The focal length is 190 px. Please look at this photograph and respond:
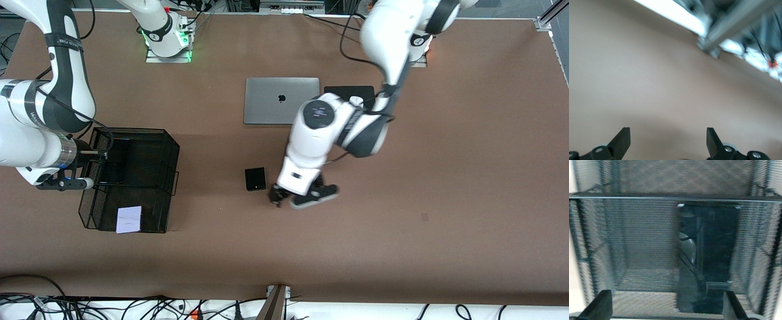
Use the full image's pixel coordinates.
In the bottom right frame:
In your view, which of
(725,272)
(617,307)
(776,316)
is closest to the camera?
(725,272)

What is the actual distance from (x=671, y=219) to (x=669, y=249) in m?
0.163

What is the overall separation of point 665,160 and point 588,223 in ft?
0.542

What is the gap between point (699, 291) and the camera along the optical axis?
257 mm

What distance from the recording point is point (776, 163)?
236 millimetres

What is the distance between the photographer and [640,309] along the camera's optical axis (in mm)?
313

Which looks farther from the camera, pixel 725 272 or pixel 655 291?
pixel 655 291

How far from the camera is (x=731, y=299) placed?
0.133 meters

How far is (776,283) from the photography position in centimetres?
24.2

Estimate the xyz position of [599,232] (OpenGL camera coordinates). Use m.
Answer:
(-0.106, 0.010, -0.270)

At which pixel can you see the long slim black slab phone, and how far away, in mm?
[708, 255], 231 mm

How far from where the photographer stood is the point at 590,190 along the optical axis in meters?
0.242

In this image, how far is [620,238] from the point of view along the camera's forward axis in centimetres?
37.7

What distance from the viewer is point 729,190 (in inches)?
12.94

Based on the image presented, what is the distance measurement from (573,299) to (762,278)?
412 millimetres

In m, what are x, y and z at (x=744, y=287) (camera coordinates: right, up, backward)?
(0.129, -0.088, -0.353)

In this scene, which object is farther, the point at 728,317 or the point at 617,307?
the point at 617,307

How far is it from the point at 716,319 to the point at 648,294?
0.126 meters
